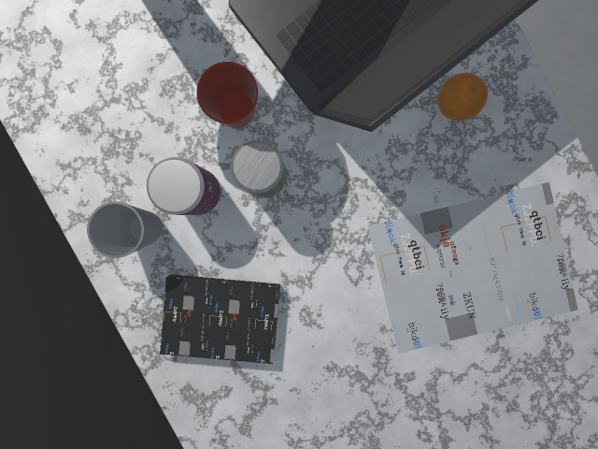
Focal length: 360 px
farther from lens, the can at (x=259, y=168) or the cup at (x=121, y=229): cup
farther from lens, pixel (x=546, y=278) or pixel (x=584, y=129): pixel (x=584, y=129)
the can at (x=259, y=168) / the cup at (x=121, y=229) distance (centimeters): 25.0
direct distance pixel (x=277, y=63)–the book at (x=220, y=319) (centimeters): 40.2
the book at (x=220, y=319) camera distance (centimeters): 55.0
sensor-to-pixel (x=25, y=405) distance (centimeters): 52.4
